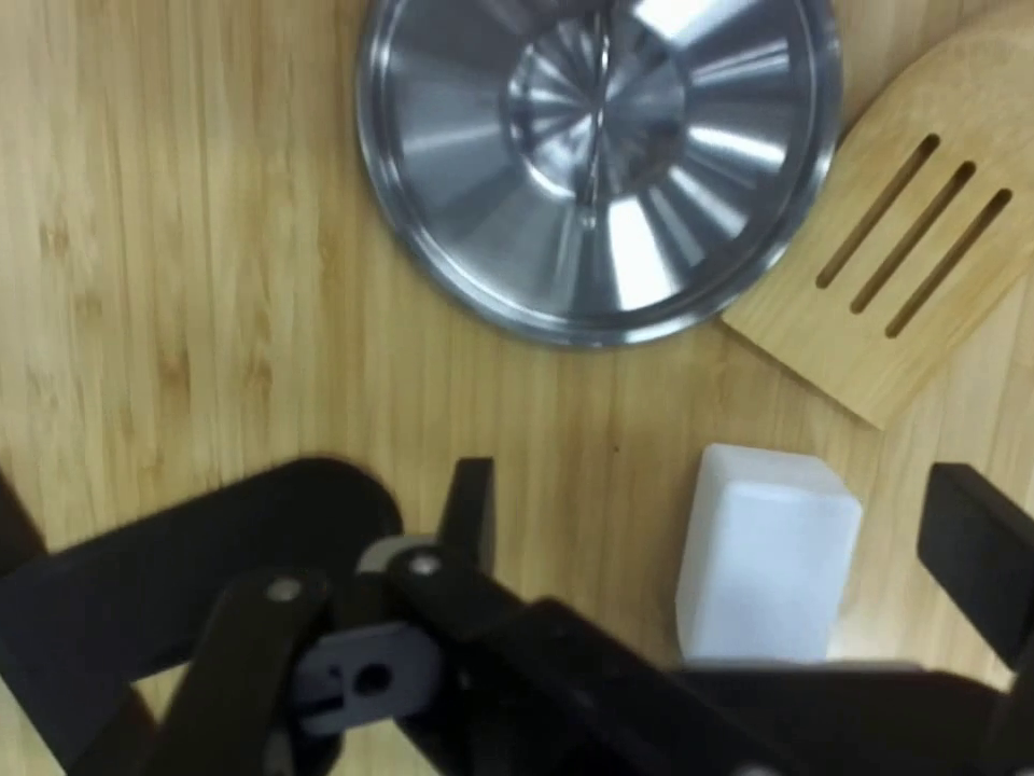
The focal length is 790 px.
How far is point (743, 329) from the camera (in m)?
0.216
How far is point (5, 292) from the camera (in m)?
0.225
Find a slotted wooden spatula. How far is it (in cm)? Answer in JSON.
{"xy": [972, 152], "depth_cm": 19.9}
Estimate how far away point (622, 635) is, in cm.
24.6
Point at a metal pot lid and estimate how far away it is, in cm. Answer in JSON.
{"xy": [598, 133], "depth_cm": 20.3}
